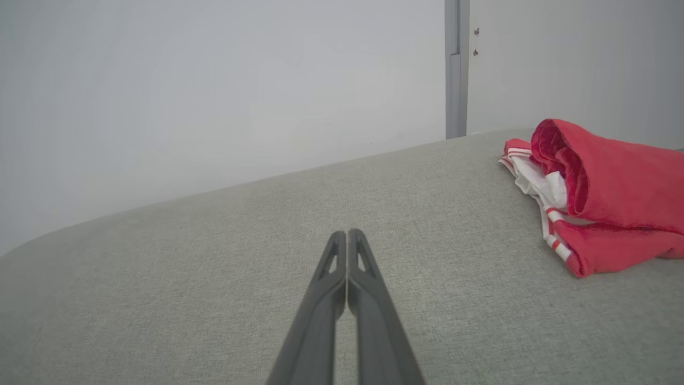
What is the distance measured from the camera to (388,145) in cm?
60.9

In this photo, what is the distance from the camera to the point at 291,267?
0.246m

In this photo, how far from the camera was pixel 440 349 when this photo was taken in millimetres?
168

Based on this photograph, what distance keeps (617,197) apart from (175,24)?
66.0 centimetres

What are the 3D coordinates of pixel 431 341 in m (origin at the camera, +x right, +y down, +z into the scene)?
(0.059, 0.101, 0.172)

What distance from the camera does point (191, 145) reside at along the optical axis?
57.6cm

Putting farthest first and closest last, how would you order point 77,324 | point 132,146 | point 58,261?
point 132,146, point 58,261, point 77,324

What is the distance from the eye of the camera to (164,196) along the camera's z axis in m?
0.631

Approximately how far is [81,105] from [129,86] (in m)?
0.117

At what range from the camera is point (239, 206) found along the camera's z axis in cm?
36.8

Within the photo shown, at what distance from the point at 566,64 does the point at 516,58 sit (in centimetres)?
12.6

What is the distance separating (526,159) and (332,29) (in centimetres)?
40.2

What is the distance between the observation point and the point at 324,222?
11.53 inches

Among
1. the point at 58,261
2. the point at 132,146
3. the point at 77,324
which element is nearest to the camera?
the point at 77,324

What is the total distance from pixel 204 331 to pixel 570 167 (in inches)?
13.45

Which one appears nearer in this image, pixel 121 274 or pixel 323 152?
pixel 121 274

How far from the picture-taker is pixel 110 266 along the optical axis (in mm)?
319

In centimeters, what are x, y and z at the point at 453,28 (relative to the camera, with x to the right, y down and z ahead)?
(22.4, -32.2, 51.9)

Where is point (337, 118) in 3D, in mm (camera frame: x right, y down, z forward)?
(-9, -153, 572)

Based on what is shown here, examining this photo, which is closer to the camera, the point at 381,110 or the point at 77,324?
the point at 77,324

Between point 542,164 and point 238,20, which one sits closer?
point 542,164

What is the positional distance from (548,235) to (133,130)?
72.1cm

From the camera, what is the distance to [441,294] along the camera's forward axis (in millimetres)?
197
